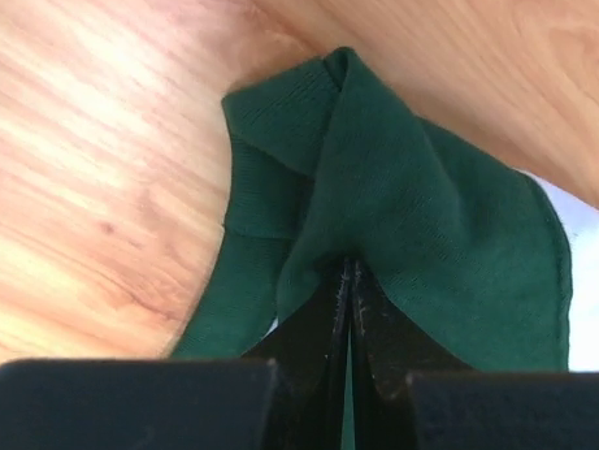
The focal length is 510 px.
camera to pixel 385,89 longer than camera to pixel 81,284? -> No
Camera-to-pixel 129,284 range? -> Around 15.1 cm
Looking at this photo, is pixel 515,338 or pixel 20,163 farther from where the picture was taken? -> Pixel 515,338
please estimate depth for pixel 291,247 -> Around 14.5 cm
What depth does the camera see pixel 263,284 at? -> Around 15.1 cm
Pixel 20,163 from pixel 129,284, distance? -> Around 4.3 cm
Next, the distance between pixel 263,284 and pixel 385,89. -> Around 6.6 cm
